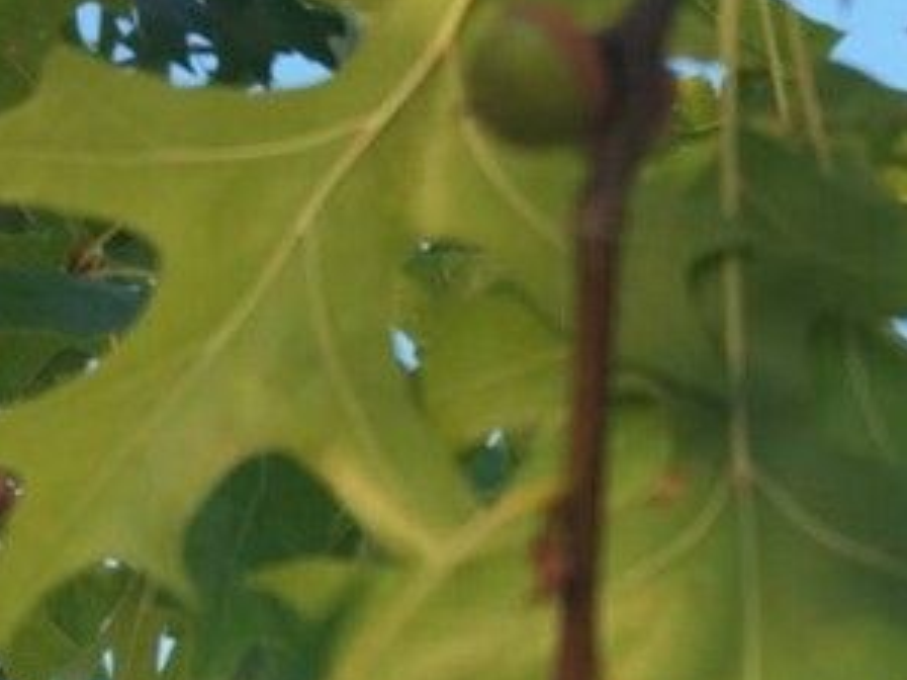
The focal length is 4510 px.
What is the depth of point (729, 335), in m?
0.442
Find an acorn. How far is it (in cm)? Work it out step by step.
Position in the image: (535, 77)
Opposite edges: (480, 25), (593, 132)
Apparent size = √((593 - 480)² + (132 - 25)²) = 156 px
Actual size ≈ 1.2 cm
Distance = focal length × actual size / apparent size = 4510 × 1.2 / 156 = 34.7 cm
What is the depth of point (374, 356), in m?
0.452
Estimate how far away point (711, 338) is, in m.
0.439
